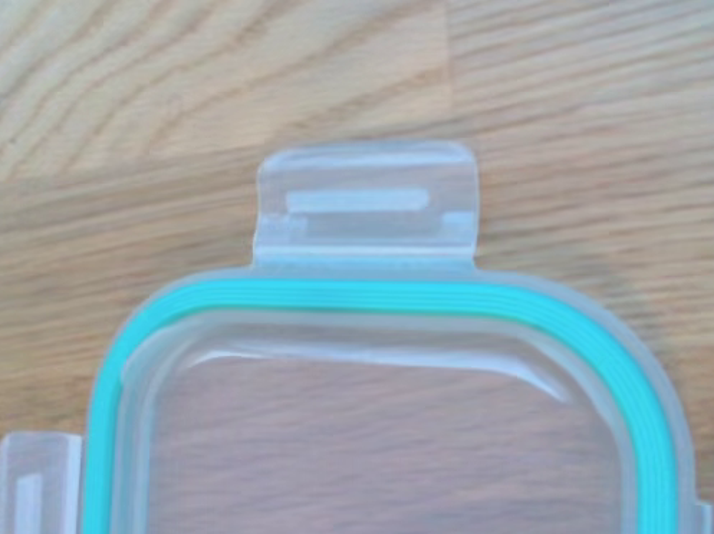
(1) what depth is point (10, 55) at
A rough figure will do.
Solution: 22 cm.
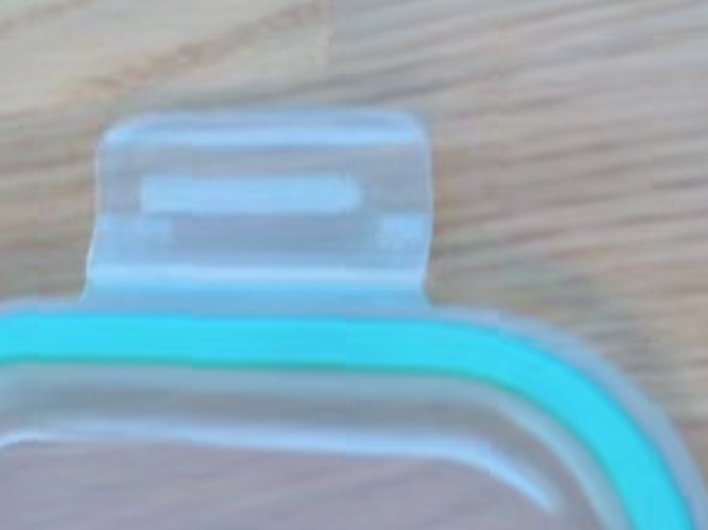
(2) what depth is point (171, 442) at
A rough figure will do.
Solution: 20 cm.
